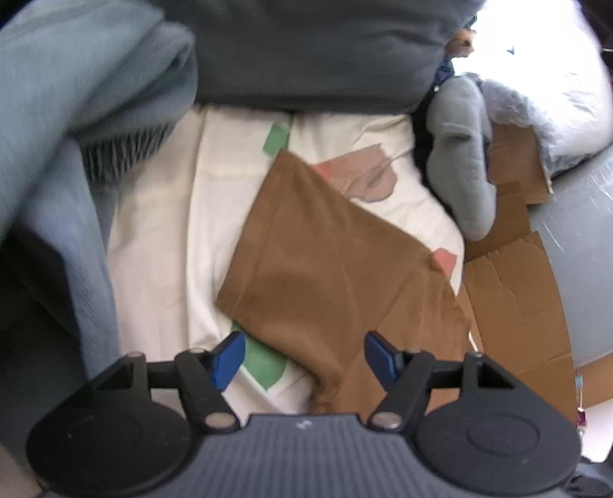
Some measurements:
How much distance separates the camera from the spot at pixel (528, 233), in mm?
Roughly 460mm.

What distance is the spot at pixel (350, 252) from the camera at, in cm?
Roughly 26.9cm.

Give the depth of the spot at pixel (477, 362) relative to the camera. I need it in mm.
Roughly 79mm.

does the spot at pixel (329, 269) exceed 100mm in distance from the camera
Yes.

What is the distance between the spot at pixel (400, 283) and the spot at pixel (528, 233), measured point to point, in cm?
Roughly 42.4cm.

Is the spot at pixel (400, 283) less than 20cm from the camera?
No.

